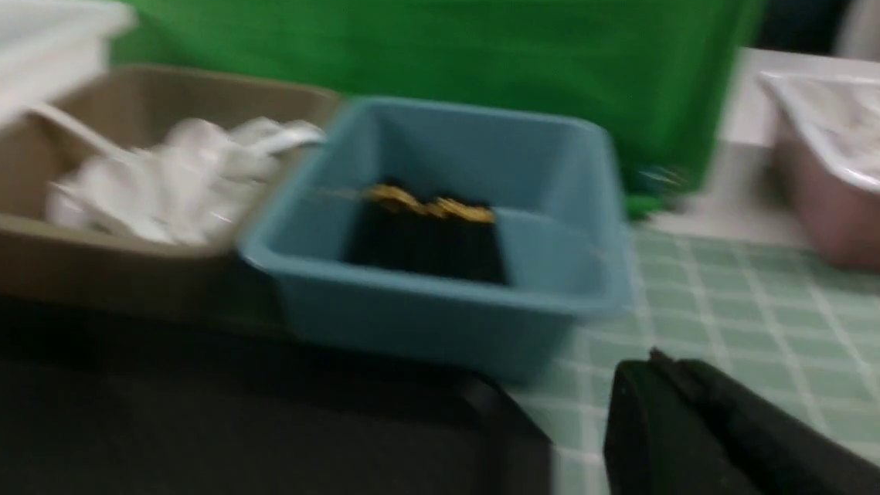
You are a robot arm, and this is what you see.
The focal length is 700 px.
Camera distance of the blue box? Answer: The blue box sits 40.9 cm from the camera.
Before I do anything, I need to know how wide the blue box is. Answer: Measured across, the blue box comes to 22.9 cm.
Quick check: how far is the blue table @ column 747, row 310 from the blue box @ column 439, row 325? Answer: The blue table and the blue box are 26.7 cm apart.
